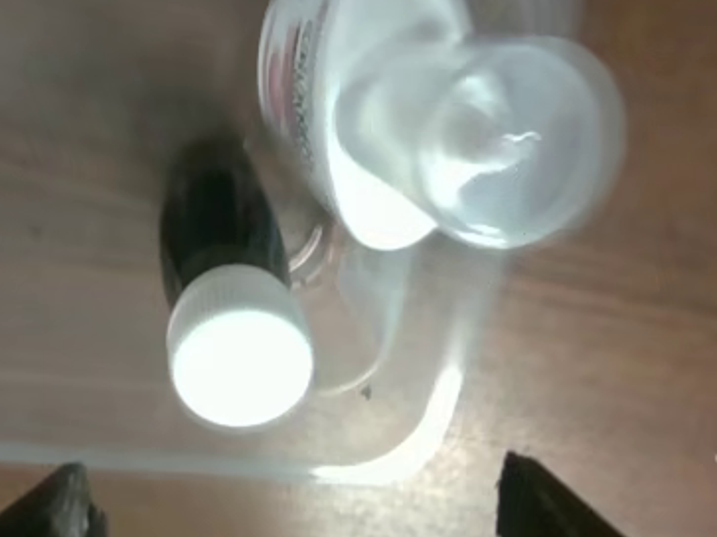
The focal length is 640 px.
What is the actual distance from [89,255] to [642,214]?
0.730ft

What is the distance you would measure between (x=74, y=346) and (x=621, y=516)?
0.914 feet

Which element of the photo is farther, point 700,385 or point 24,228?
point 700,385

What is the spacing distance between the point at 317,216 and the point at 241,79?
0.06m

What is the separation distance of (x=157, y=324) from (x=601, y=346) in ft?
0.64

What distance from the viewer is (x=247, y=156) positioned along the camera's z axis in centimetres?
23.1

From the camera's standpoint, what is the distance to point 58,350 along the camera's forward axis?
0.24 meters

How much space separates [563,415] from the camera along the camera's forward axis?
1.014 feet

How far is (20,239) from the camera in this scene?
0.22 metres

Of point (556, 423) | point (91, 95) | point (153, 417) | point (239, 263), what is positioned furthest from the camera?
point (556, 423)

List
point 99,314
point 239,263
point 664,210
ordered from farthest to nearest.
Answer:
point 664,210 > point 99,314 > point 239,263

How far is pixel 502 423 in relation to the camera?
302 millimetres

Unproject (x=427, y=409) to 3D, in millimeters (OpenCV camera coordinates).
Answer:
(29, 62, 290)

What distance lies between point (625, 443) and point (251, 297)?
25.3 centimetres

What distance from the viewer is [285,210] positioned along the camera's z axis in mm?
242

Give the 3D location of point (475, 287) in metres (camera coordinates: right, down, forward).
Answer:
(0.047, 0.008, 0.274)

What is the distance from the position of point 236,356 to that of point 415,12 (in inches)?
3.11

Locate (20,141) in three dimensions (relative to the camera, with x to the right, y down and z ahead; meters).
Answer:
(-0.118, -0.045, 0.209)

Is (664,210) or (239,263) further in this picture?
(664,210)

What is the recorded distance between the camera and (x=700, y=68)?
26.3 cm

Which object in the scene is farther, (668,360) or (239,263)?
(668,360)

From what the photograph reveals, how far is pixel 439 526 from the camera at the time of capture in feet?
1.04

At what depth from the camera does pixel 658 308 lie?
0.982 feet
